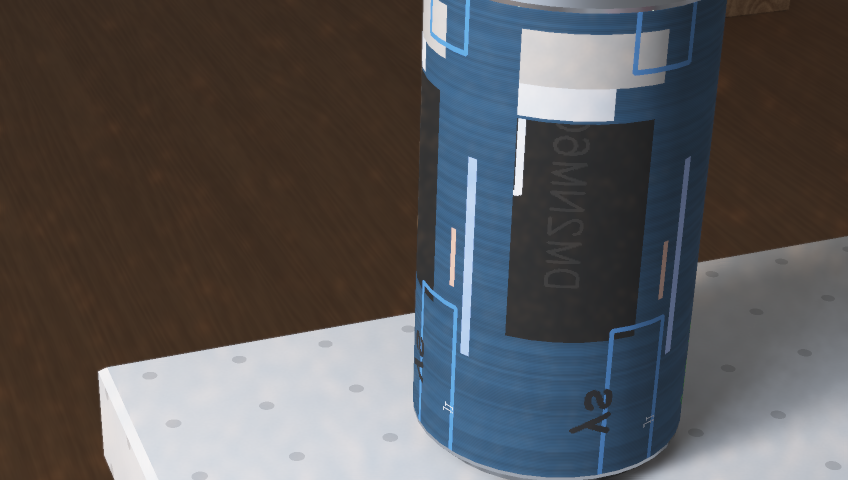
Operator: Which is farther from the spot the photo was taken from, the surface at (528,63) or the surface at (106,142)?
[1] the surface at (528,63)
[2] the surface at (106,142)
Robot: [2]
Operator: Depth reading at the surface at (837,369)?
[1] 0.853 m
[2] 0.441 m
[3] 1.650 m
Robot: [2]
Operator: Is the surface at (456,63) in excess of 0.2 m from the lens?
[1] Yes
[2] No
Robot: [1]
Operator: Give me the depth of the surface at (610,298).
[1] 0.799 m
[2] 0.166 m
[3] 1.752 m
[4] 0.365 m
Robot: [4]
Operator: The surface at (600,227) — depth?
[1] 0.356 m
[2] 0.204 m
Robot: [1]
